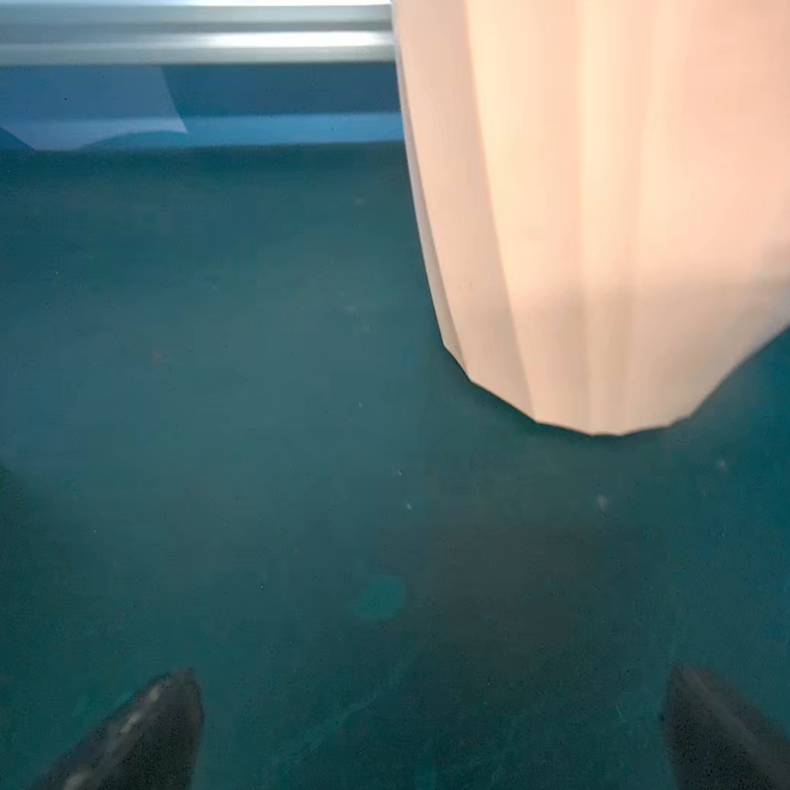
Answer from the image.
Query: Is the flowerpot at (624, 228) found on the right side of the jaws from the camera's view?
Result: Yes.
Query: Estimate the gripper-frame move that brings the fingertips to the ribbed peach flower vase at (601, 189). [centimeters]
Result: Right: 4.4 cm, up: 8.1 cm and forward: 7.7 cm.
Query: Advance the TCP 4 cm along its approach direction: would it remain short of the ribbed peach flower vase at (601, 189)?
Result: Yes.
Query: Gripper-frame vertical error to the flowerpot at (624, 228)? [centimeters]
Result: Up: 7.2 cm.
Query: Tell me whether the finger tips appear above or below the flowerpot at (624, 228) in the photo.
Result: Below.
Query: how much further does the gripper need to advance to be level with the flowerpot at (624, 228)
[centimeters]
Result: Around 8.0 cm.
